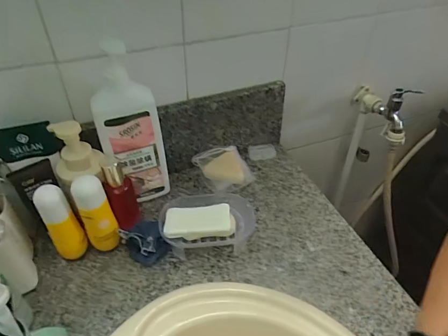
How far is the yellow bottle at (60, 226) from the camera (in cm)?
54.9
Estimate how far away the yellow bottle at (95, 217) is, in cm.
55.8
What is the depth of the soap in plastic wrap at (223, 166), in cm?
71.9
